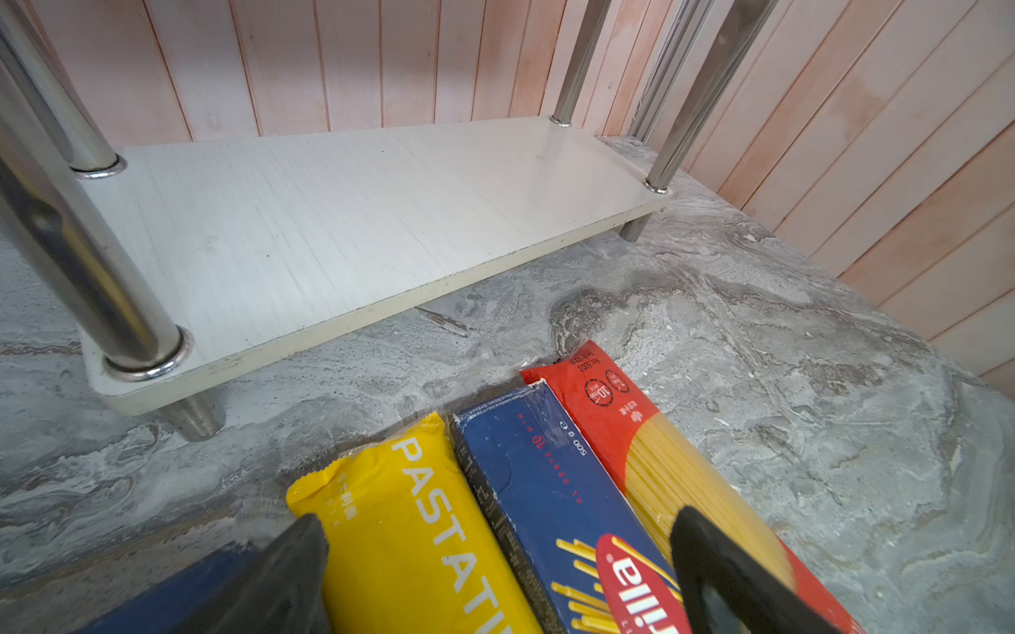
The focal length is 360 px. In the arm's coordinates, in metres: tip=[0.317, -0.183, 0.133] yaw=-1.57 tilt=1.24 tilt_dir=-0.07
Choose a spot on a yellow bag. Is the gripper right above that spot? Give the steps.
Yellow bag: pixel (417, 573)
Where the gripper would land: (455, 596)
Error right in the picture ≈ -0.018 m
Error up in the picture ≈ 0.007 m
Picture right, in the arm's axes = (cos(yaw), sin(yaw)) = (cos(-1.57), sin(-1.57)) = (0.001, -1.000)
Picture up, in the arm's axes = (-sin(yaw), cos(yaw)) = (1.000, 0.001)
Move = error right * picture right + error up * picture up = -0.018 * (0.001, -1.000) + 0.007 * (1.000, 0.001) = (0.007, 0.018) m
Target = tip + move = (0.317, -0.183) + (0.007, 0.018) = (0.324, -0.165) m
Length of the move = sqrt(0.007^2 + 0.018^2) = 0.019 m
Lined up (within 0.02 m)? 0.019 < 0.02, so yes
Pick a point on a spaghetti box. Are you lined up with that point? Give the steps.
Spaghetti box: pixel (593, 571)
Where the gripper would land: (455, 596)
Error right in the picture ≈ 0.064 m
Error up in the picture ≈ 0.009 m
Picture right, in the arm's axes = (cos(yaw), sin(yaw)) = (cos(-1.57), sin(-1.57)) = (0.001, -1.000)
Picture up, in the arm's axes = (-sin(yaw), cos(yaw)) = (1.000, 0.001)
Move = error right * picture right + error up * picture up = 0.064 * (0.001, -1.000) + 0.009 * (1.000, 0.001) = (0.009, -0.064) m
Target = tip + move = (0.317, -0.183) + (0.009, -0.064) = (0.326, -0.247) m
Length of the move = sqrt(0.009^2 + (-0.064)^2) = 0.065 m
Lined up (within 0.02 m)? 0.065 >= 0.02, so no
